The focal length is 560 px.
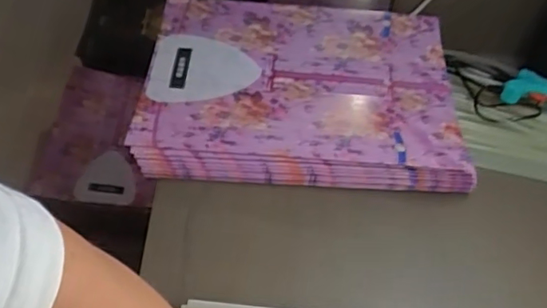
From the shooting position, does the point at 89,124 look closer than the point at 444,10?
No

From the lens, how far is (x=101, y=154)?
1280 mm

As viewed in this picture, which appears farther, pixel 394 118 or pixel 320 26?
pixel 320 26

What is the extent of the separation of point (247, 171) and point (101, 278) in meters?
0.363

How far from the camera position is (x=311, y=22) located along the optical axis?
0.807 meters

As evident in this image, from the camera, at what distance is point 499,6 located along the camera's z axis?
0.802 meters

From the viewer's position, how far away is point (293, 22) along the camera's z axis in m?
0.801

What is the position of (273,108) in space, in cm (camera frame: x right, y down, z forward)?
(0.0, -5.6, 69.1)

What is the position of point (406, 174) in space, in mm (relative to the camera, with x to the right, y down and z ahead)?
(155, 24, 641)

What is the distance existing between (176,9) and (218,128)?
25.9 centimetres

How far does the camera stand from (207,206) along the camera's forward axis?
61.3 centimetres

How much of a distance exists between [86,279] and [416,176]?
451 millimetres

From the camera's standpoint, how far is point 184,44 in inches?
30.42

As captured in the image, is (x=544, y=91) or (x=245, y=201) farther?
(x=544, y=91)

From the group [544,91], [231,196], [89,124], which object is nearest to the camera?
[231,196]

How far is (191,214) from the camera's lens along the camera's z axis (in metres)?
0.600

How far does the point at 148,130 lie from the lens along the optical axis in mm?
660

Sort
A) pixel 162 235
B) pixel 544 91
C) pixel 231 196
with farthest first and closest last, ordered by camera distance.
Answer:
pixel 544 91, pixel 231 196, pixel 162 235

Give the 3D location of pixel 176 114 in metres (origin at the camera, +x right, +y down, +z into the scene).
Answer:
(-0.118, -0.048, 0.678)

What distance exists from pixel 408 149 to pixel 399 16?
26.6 centimetres

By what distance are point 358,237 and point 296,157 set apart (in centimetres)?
11.5

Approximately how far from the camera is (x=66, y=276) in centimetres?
26.4

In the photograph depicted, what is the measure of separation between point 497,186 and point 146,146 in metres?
0.432
